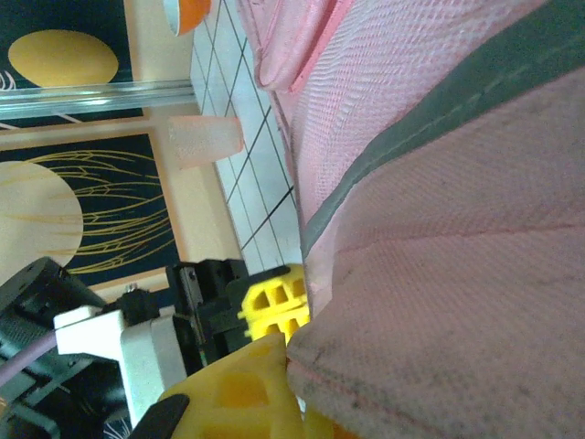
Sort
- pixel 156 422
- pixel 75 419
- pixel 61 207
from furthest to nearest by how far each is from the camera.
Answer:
pixel 61 207, pixel 75 419, pixel 156 422

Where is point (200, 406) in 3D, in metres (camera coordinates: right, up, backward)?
(-0.016, -0.031, -0.061)

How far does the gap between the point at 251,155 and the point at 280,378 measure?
0.485 metres

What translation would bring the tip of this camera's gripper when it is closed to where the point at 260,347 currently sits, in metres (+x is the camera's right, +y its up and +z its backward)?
(-0.009, 0.006, 0.011)

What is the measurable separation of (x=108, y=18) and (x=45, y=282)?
61.2cm

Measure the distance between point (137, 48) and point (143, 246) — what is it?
398mm

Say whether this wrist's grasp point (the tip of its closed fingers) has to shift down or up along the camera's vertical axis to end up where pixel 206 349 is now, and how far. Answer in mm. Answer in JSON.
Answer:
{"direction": "down", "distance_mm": 37}

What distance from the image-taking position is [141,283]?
0.720m

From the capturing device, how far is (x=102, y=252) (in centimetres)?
71.5

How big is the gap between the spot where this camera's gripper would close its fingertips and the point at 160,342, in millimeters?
82

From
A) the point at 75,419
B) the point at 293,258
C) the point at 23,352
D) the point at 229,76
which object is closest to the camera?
the point at 23,352

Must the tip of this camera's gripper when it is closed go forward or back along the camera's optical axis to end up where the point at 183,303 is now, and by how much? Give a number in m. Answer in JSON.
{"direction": "forward", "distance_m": 0.127}

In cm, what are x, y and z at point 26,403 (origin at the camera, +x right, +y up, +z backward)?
(-15.9, -10.8, -21.3)

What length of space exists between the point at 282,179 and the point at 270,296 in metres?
0.258

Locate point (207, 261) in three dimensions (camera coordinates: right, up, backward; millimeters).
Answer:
(-57, -26, -245)

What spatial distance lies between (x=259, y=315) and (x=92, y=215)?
0.656 metres

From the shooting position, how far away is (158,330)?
0.151 metres

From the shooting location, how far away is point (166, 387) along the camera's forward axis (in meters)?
0.145

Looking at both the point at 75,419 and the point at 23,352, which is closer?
the point at 23,352

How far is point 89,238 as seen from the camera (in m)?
0.715

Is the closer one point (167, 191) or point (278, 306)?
point (278, 306)

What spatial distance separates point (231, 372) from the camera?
0.072m

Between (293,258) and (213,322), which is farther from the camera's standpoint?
(293,258)

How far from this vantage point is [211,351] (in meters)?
0.202

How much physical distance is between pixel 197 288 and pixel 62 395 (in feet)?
0.375

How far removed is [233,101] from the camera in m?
0.553

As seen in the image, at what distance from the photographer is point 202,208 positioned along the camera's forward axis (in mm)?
799
